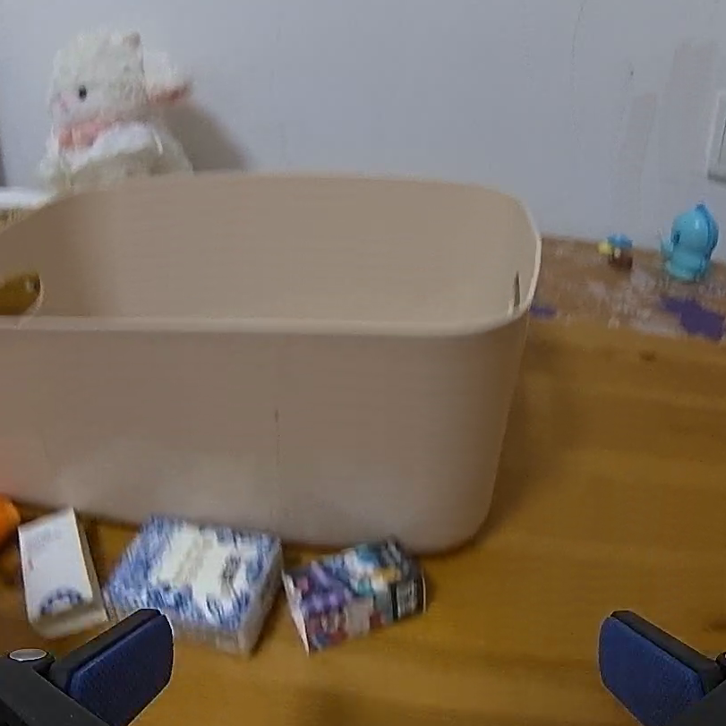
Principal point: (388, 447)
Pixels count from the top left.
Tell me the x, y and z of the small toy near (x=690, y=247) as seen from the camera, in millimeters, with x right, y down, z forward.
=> (267, -197, 543)
